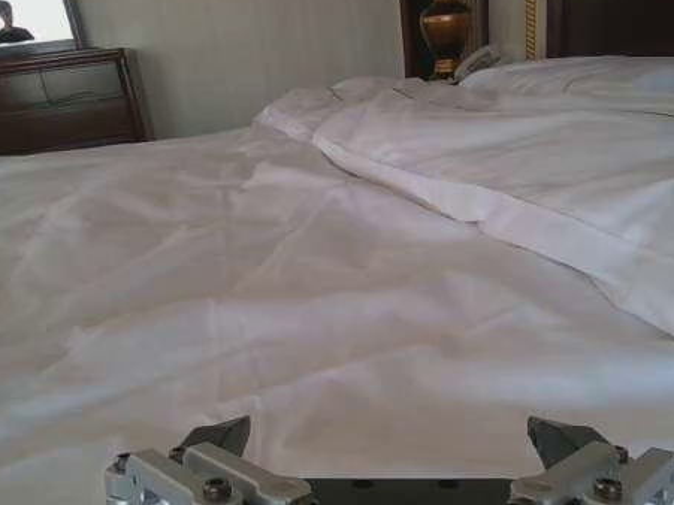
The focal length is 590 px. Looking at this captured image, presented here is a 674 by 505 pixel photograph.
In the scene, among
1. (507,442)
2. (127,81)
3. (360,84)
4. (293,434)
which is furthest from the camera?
(127,81)

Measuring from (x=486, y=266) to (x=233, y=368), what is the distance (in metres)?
0.21

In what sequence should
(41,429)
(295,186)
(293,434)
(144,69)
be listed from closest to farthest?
(293,434) < (41,429) < (295,186) < (144,69)

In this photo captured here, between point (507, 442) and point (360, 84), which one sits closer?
point (507, 442)

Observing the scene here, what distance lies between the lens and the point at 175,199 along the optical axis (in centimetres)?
89.0

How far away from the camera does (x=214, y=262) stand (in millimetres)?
646

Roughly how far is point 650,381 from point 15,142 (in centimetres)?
322.0

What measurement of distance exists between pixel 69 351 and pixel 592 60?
1564 millimetres

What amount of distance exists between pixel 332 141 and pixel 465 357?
745 millimetres

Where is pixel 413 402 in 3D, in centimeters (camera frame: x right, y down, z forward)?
(4.4, 8.7, 33.0)

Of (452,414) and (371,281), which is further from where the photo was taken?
(371,281)

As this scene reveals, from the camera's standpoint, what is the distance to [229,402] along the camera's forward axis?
1.203ft

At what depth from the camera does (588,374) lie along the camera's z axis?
0.32m

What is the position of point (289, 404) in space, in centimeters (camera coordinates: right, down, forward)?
(-2.9, 9.2, 35.1)

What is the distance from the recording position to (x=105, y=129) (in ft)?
9.90

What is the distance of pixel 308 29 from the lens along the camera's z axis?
353.6cm

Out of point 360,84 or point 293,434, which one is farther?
point 360,84

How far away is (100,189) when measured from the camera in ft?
3.15

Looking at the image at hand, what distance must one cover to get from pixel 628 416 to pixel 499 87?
1.41 m

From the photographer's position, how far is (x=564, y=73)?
4.684 feet

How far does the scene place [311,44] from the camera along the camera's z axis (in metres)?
3.56

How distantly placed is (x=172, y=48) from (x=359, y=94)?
2.22 metres

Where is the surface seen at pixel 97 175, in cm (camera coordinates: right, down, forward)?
(-44.8, -14.3, 112.7)
